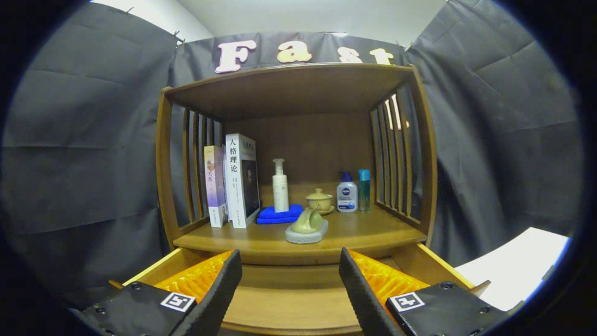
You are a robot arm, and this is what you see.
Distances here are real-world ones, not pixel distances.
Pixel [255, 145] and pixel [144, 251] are 29.8 inches apart.
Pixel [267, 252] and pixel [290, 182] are 14.4 inches apart.
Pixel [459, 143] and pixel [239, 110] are 43.7 inches apart.
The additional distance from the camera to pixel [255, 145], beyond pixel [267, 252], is 14.0 inches.
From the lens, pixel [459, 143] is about 33.0 inches away.
